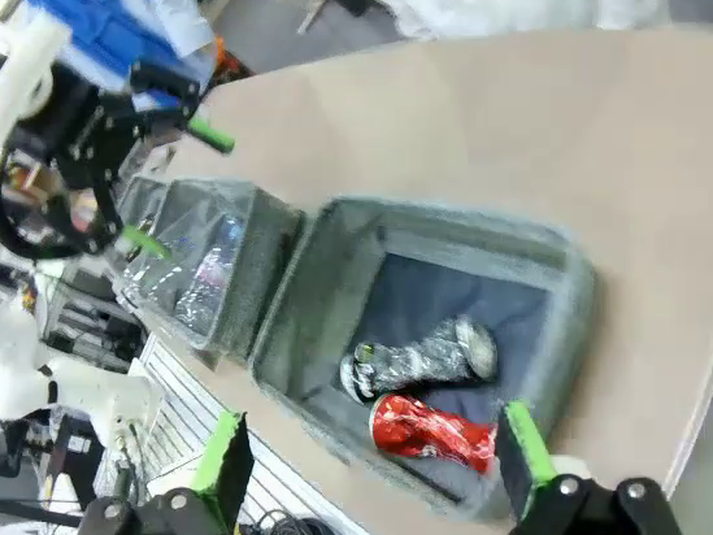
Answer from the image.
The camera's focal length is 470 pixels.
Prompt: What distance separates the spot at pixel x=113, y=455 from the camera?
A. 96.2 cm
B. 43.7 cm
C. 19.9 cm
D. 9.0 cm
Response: A.

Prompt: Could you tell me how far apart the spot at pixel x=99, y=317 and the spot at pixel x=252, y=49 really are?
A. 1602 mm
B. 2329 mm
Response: B.

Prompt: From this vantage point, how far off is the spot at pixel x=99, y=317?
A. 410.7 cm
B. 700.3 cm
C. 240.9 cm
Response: C.

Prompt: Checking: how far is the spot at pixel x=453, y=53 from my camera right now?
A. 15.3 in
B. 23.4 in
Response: B.

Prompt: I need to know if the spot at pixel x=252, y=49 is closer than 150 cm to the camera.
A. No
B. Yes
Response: A.

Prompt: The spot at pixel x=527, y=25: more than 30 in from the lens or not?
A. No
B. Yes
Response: A.

